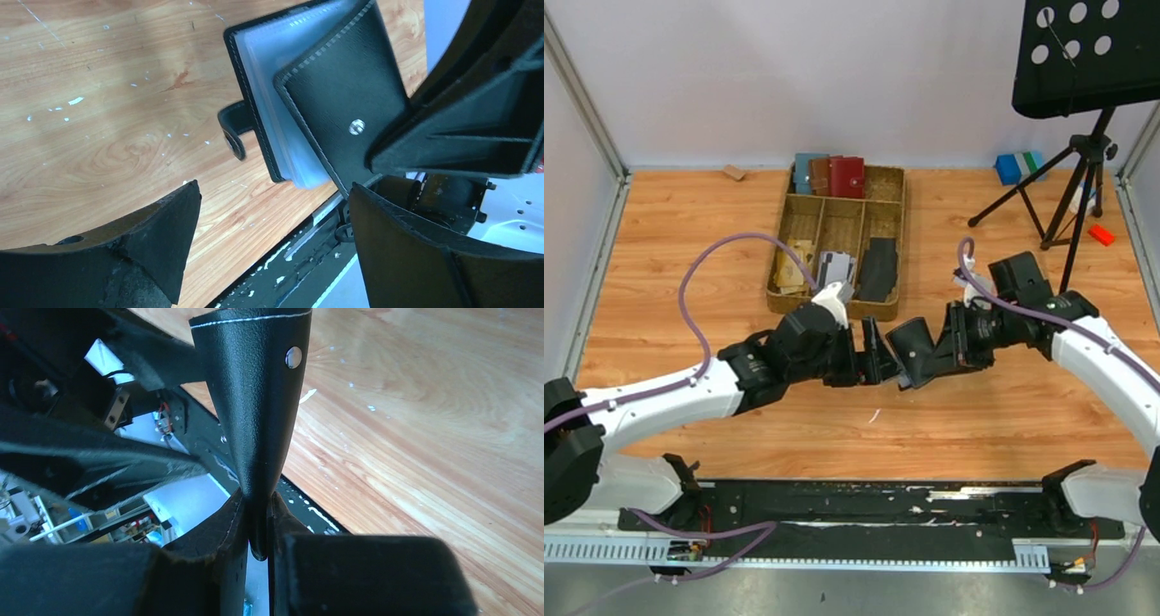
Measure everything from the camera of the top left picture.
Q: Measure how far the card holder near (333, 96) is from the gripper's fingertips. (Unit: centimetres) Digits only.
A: 5.7
